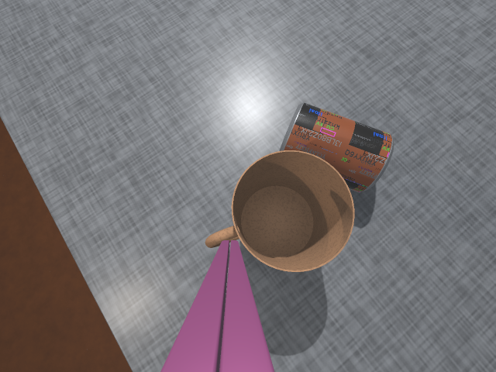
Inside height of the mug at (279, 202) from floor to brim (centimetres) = 11 cm
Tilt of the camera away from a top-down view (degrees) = 14 degrees
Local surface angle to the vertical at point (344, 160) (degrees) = 49 degrees
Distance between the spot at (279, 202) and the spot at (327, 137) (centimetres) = 10 cm
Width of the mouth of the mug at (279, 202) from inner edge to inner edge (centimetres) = 9 cm
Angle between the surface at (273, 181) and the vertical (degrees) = 1 degree
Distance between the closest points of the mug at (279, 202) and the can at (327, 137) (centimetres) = 2 cm
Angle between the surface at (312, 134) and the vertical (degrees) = 70 degrees
